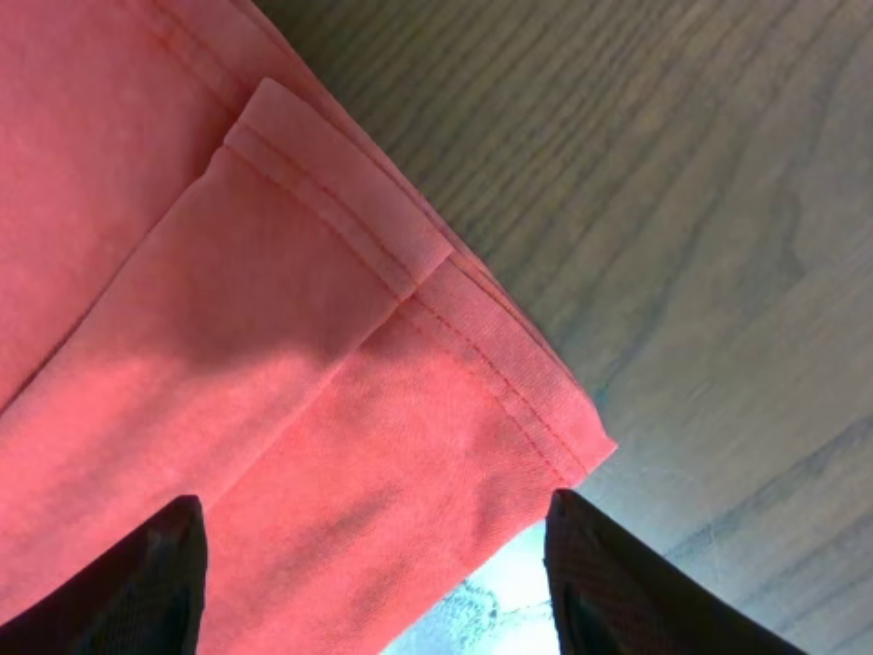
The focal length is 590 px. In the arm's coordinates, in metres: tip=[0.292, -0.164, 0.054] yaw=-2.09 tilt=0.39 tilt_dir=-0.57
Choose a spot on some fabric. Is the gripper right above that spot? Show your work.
Fabric: at (144, 301)
Spot straight below the gripper: (367, 447)
Error right in the image ≈ -0.058 m
Error up in the image ≈ 0.038 m
Image right, in the arm's axes = (cos(yaw), sin(yaw)) = (cos(-2.09), sin(-2.09)) = (-0.496, -0.868)
Image up, in the arm's axes = (-sin(yaw), cos(yaw)) = (0.868, -0.496)
Move = error right × image right + error up × image up = -0.058 × (-0.496, -0.868) + 0.038 × (0.868, -0.496) = (0.062, 0.031) m
Goal = tip + move = (0.292, -0.164) + (0.062, 0.031) = (0.354, -0.133) m
Distance to move = √(0.062² + 0.031²) = 0.069 m
Lined up (within 0.02 m)? 0.069 ≥ 0.02, so no
